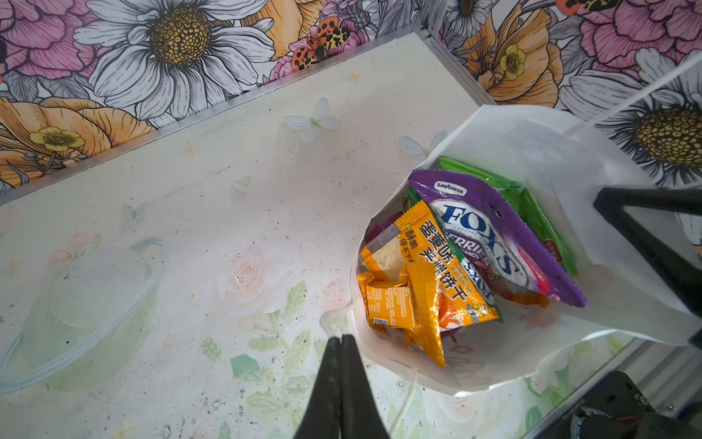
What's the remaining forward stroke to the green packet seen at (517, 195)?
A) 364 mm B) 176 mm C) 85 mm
B
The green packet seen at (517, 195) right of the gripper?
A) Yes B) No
A
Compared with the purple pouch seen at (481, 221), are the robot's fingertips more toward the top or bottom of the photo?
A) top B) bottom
B
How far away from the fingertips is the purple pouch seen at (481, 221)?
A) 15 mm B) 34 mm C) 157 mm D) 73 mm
C
